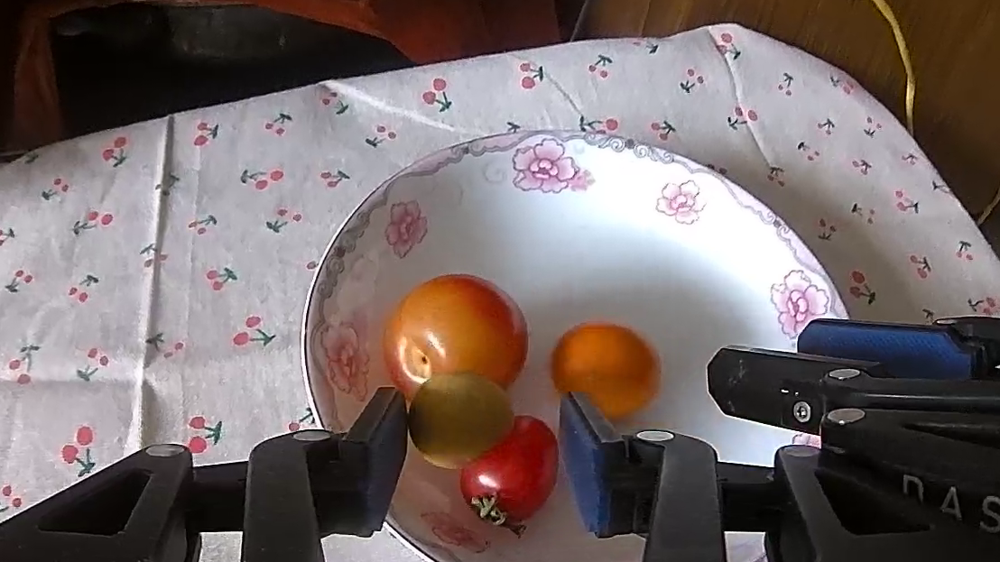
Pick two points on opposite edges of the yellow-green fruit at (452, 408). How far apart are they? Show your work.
Real size ≈ 2.1 cm
Endpoints: (430, 377), (484, 453)
Size in pixels = sqrt((484 - 430)^2 + (453 - 377)^2) = 93 px
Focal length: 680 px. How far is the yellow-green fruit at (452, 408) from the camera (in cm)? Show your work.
Distance from the camera = focal length * real size / size in pixels = 680 * 2.1 / 93 = 15.4 cm
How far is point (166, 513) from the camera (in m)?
0.074
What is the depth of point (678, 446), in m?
0.100
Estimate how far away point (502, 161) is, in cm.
26.2
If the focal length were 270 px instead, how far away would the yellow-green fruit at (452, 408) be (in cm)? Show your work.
Distance from the camera = focal length * real size / size in pixels = 270 * 2.1 / 93 = 6.1 cm
